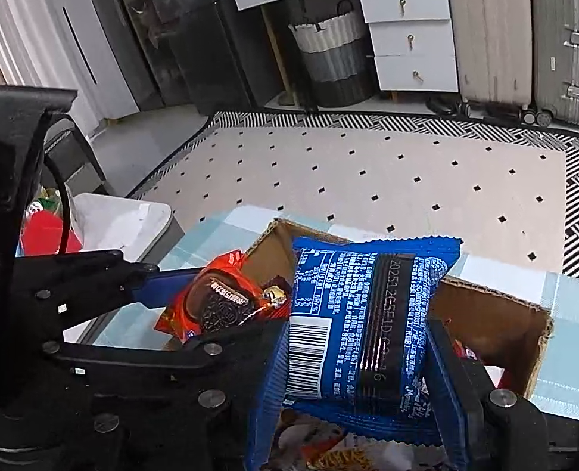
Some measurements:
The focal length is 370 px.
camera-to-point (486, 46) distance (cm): 119
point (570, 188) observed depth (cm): 98
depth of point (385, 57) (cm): 152
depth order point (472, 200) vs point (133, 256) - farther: point (472, 200)
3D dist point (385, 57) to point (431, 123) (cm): 38
